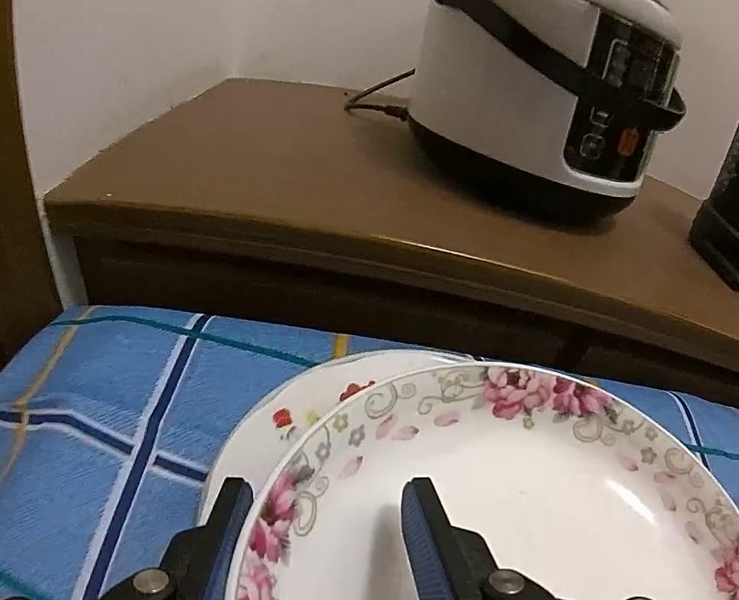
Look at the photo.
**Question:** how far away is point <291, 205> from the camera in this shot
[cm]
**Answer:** The camera is 28.7 centimeters from point <291, 205>.

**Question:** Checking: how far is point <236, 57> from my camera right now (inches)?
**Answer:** It's 22.2 inches away.

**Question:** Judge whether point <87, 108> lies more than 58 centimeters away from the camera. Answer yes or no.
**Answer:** No

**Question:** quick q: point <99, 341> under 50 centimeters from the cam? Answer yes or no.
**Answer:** Yes

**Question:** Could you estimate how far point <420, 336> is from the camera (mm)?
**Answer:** Depth: 307 millimeters.

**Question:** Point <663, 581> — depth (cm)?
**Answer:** Approximately 12.1 centimeters.

